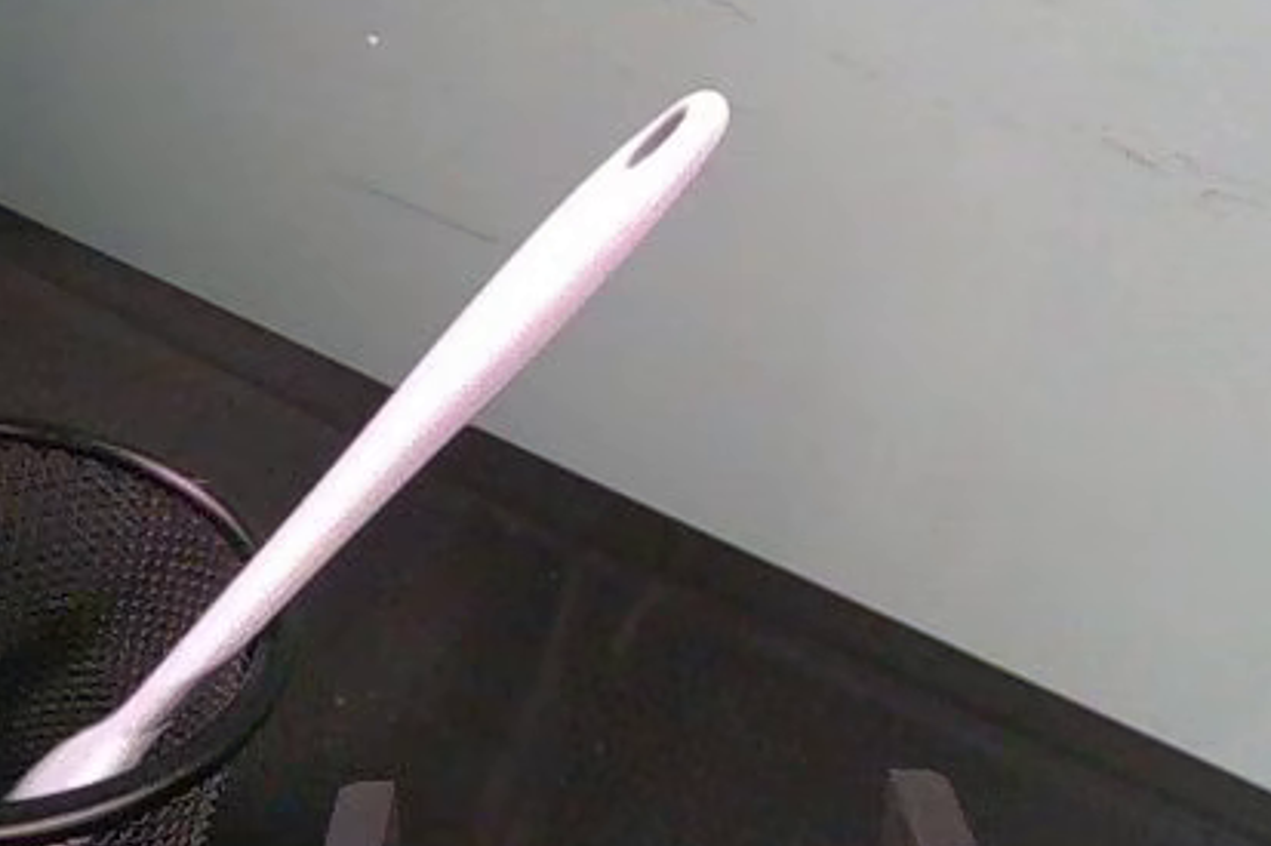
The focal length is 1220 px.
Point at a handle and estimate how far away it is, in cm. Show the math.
Pixel: (626, 198)
Edges: (129, 725), (718, 97)
Span in the image = sqrt((718 - 129)^2 + (725 - 97)^2) = 861 px
True span ≈ 12.1 cm
Distance = focal length * true span / span in the image = 1220 * 12.1 / 861 = 17.1 cm
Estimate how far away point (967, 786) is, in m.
0.36
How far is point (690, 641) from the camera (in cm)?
38.2
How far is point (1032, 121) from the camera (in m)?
0.64
